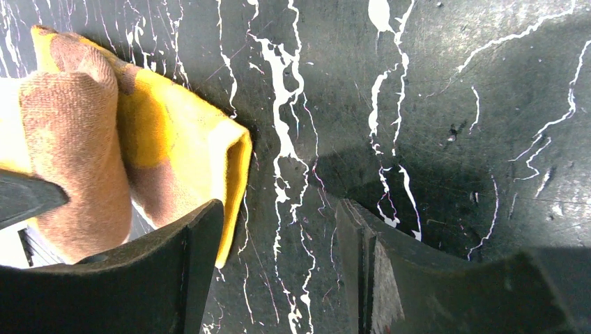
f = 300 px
[request] How much farther forward along the tool axis is the towel at x=146, y=133 than the fingertips, in centimeters?
[reply] 7.7 cm
[request] What's the lateral misalignment of the towel at x=146, y=133 relative to the jaws, in centimeters?
[reply] 9.7 cm left
